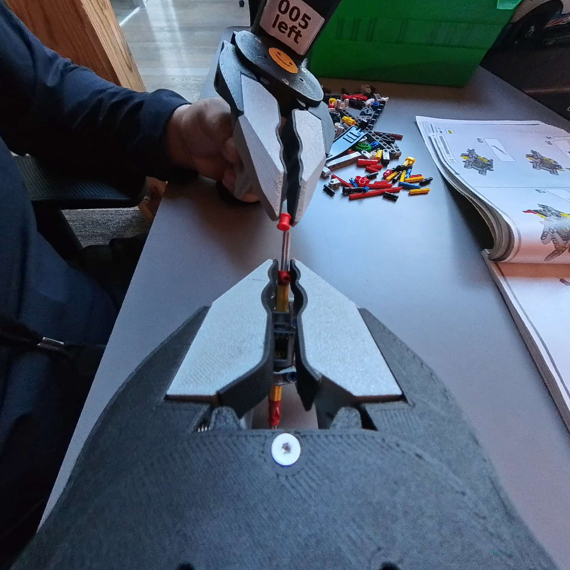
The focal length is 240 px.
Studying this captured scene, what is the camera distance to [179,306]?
205 millimetres

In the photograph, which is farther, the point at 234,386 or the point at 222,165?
the point at 222,165

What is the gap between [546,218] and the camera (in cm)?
20.8

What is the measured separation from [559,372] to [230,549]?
248 millimetres

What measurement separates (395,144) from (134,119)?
31.5 cm

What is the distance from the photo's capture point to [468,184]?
263mm

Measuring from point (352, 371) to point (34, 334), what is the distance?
0.247 m

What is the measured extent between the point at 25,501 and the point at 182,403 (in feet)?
0.818

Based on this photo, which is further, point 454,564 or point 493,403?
point 493,403

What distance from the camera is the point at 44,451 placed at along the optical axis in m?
0.184

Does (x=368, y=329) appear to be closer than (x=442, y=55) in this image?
Yes

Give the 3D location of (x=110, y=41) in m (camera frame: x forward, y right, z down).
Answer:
(0.670, -0.490, -0.683)

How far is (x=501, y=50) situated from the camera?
0.423 m

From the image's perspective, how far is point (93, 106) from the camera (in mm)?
265

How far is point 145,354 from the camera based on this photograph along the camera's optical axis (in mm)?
184

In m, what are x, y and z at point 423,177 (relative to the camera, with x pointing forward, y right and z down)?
(0.294, 0.170, -0.133)

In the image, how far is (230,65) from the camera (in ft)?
0.500

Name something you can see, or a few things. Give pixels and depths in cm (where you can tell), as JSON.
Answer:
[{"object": "grey table", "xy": [370, 308]}, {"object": "thin grey axle", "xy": [285, 246], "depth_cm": 14.2}, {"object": "green bin", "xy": [401, 40], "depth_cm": 36.8}, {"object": "booklet", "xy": [508, 172], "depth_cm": 28.5}]
